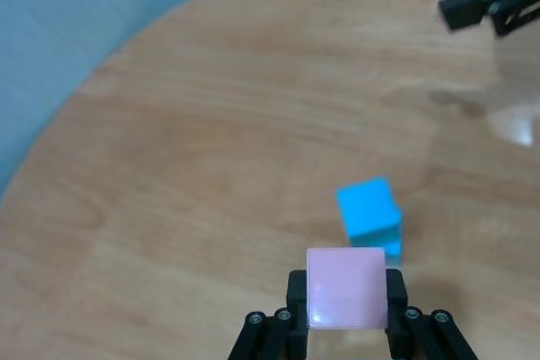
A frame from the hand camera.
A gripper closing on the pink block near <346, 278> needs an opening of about 3.0 cm.
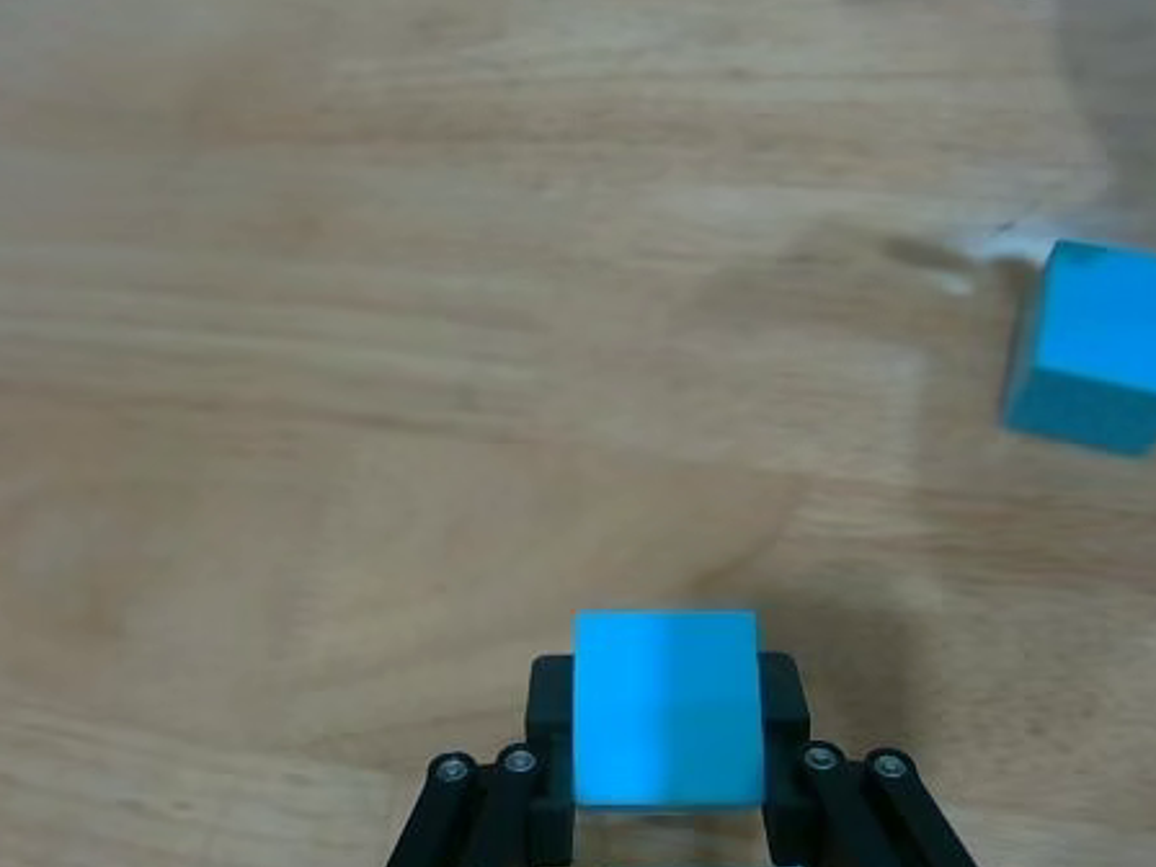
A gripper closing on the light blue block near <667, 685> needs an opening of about 2.8 cm.
